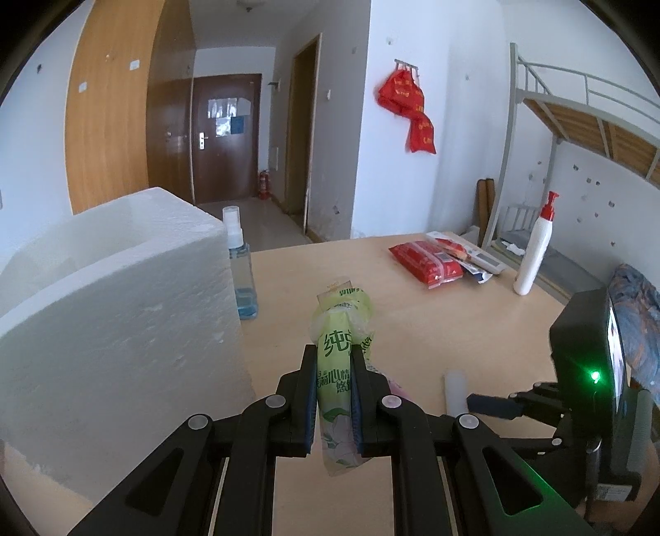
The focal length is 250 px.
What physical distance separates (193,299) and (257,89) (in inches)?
160.77

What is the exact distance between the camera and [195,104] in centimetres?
251.3

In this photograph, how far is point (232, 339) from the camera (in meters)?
0.117

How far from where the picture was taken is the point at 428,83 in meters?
1.264

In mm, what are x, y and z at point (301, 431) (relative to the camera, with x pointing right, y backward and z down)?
(-9, -70, 45)

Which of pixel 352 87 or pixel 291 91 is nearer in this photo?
pixel 352 87

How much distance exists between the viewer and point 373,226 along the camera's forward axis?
5.753 feet

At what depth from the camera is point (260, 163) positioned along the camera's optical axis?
345.2cm

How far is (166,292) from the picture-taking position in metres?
0.081

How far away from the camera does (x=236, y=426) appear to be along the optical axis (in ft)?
0.234

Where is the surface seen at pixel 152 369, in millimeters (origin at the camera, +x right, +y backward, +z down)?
(-77, -85, 35)

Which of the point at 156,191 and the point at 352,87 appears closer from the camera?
the point at 156,191

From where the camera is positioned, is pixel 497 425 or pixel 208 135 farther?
pixel 208 135

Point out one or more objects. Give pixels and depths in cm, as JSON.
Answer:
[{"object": "green tissue pack", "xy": [340, 342], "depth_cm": 11.0}, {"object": "strip", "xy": [453, 388], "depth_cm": 21.0}, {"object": "white foam box", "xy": [123, 297], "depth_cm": 6.7}]

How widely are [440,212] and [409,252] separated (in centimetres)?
183.4

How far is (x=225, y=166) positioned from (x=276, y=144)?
0.887 meters

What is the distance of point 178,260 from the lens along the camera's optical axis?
0.081 m

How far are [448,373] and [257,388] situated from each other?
18.5cm
